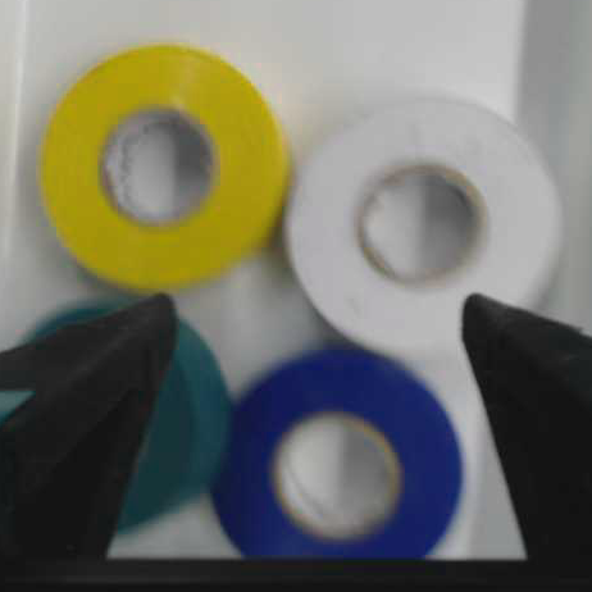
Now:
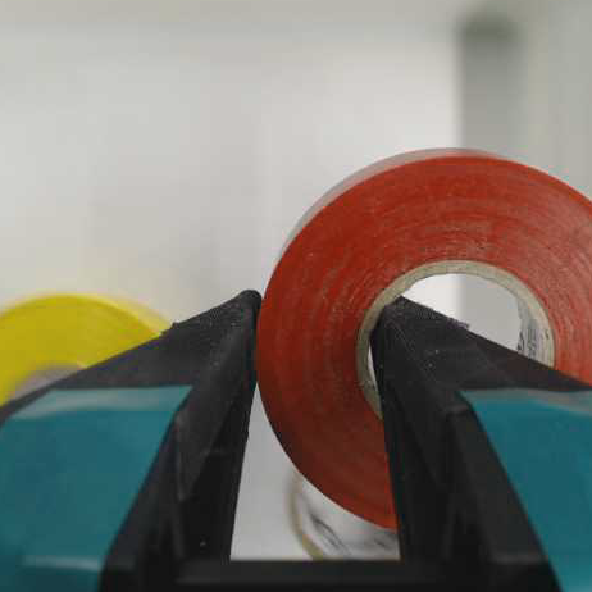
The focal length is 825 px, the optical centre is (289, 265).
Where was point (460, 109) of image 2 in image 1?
out of view
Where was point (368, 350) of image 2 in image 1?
moved
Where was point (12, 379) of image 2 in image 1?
[118, 120]
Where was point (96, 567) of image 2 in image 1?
on the gripper
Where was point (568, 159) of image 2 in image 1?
out of view
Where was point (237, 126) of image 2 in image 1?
out of view
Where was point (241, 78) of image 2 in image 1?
out of view
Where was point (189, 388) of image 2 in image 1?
on the gripper
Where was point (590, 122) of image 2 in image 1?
out of view
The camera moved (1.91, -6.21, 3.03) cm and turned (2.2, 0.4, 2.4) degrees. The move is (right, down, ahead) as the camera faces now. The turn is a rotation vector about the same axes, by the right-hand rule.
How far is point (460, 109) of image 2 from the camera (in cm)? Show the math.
Match in image 1: out of view, so can't triangulate
Estimated depth: about 23.1 cm
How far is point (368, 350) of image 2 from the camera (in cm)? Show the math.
Match in image 1: it moved, so can't triangulate
Estimated depth: about 14.1 cm
